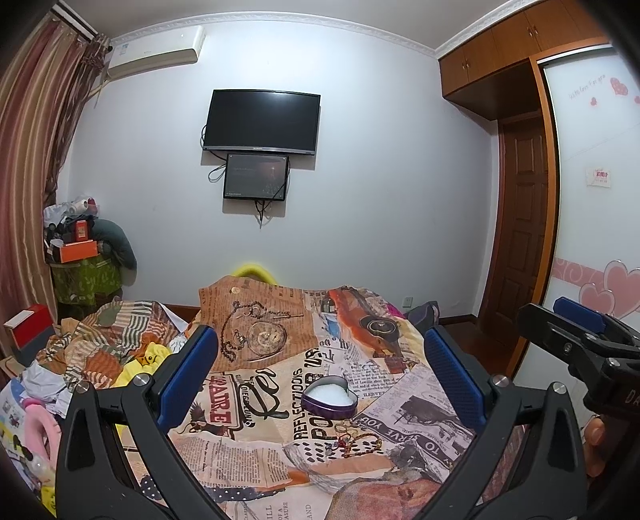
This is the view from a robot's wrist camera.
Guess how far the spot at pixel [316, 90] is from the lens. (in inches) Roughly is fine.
The depth of the spot at pixel [316, 90] is 56 inches.

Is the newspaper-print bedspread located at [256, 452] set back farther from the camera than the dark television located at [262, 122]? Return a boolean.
False

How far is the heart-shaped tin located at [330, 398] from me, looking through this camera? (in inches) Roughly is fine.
Relative to the camera, the heart-shaped tin located at [330, 398] sits at a depth of 16 inches.

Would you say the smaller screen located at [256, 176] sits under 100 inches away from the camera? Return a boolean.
True

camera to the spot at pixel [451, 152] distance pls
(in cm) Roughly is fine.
From where the picture was taken, the spot at pixel [451, 152] is about 171 centimetres away.

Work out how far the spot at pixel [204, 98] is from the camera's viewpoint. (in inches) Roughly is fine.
The spot at pixel [204, 98] appears at a camera distance of 51 inches.

